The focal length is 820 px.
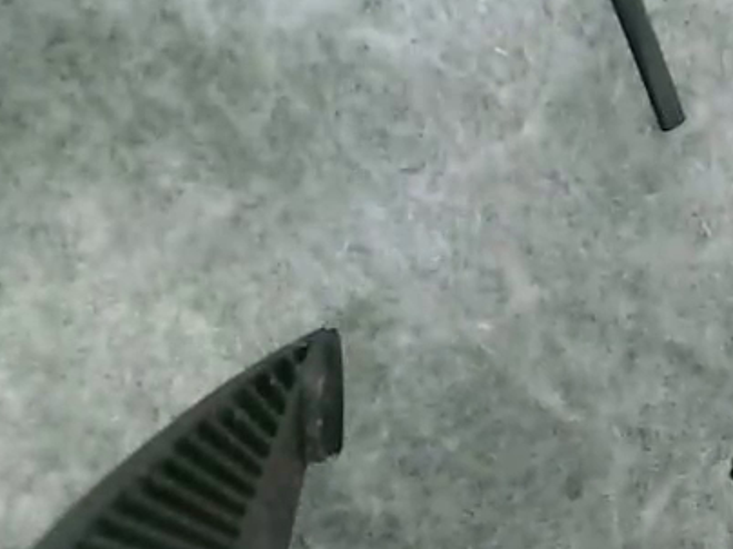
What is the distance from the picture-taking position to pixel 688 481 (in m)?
0.162

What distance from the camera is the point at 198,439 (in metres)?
0.101

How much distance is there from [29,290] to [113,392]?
0.022 metres

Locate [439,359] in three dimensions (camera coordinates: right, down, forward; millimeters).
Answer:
(14, 16, 153)

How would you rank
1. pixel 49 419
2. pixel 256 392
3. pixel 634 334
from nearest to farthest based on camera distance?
pixel 256 392 < pixel 49 419 < pixel 634 334

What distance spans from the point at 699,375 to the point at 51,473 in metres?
0.122

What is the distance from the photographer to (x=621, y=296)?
163mm

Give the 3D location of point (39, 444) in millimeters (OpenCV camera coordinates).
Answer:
(-52, 27, 137)

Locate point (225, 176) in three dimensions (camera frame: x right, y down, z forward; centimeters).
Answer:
(-2.5, -1.8, 14.7)

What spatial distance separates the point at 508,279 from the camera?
15.7 cm

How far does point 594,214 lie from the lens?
0.163 metres

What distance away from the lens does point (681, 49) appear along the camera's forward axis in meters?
0.171

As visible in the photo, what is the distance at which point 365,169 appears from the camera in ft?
0.501

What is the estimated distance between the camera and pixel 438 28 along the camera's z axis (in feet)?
0.521

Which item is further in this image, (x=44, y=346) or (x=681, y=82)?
(x=681, y=82)

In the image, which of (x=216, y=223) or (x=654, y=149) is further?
(x=654, y=149)

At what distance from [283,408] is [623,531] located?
0.269 ft

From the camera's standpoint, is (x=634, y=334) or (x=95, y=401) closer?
(x=95, y=401)

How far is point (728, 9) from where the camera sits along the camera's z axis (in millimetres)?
175

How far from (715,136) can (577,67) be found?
0.035 m

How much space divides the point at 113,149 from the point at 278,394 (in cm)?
5.8

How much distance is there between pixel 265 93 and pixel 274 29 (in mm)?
12

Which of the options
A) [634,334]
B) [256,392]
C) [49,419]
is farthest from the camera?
[634,334]
